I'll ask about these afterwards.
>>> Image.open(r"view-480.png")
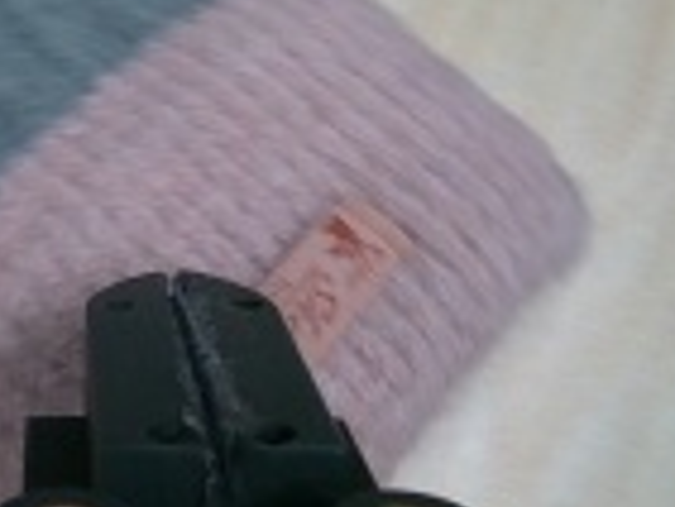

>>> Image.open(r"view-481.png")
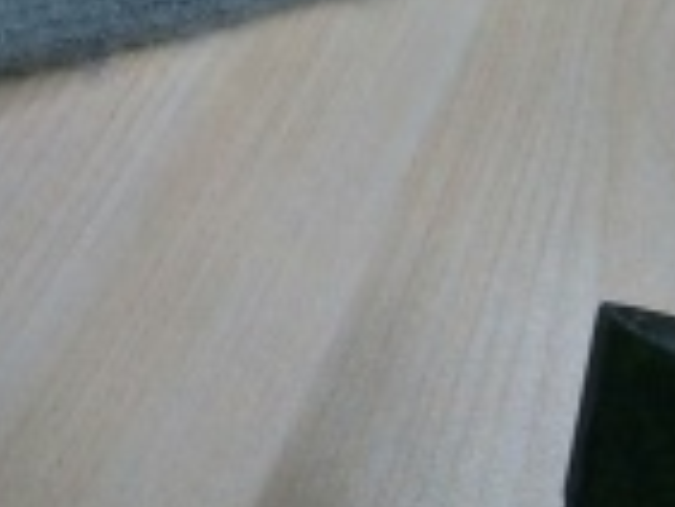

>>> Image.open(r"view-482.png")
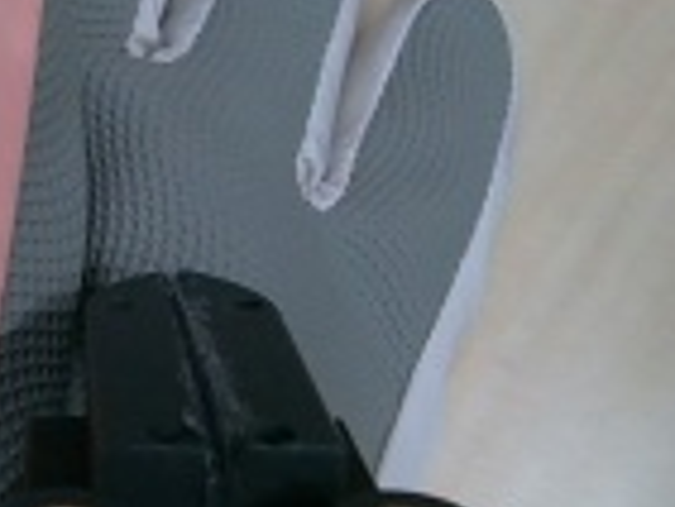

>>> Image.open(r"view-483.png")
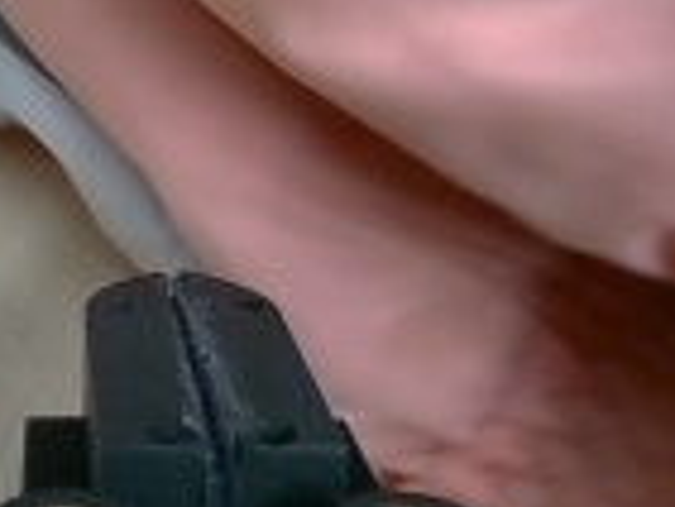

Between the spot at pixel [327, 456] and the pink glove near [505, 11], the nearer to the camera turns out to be the spot at pixel [327, 456].
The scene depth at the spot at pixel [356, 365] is 12 cm.
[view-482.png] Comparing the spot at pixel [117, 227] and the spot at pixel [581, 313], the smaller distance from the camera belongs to the spot at pixel [117, 227].
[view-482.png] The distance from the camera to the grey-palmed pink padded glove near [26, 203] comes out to 11 cm.
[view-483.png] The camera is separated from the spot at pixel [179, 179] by 12 cm.
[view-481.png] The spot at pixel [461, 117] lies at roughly 16 cm from the camera.
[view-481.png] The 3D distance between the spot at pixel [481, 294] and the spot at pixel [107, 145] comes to 6 cm.
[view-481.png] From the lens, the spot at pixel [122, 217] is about 14 cm away.
